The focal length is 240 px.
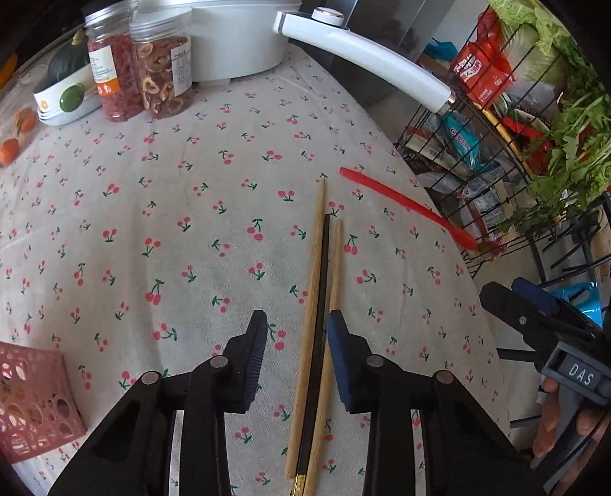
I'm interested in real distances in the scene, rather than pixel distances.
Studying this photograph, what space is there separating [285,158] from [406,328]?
18.4cm

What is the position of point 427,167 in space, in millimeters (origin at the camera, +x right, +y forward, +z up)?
(237, 363, 167)

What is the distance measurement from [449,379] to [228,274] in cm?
14.3

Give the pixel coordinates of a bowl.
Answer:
[65, 99]

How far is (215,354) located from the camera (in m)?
0.136

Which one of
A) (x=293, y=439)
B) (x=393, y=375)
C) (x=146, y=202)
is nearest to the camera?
(x=393, y=375)

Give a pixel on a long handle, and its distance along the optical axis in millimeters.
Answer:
[367, 65], 179 millimeters

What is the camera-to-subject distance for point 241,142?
0.201m

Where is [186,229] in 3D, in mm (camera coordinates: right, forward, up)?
(-84, 160, 21)

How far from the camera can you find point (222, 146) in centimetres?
19.5

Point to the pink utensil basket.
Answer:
(34, 405)

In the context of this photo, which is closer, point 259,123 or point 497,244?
point 259,123

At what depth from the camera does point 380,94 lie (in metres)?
0.801

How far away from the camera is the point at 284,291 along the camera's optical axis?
0.162m

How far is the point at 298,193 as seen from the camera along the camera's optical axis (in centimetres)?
19.5

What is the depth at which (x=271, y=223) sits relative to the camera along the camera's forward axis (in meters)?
0.179

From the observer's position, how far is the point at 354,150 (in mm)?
233

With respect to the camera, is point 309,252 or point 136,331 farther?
point 309,252

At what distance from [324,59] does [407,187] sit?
38.9 centimetres

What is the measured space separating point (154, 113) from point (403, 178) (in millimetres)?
289
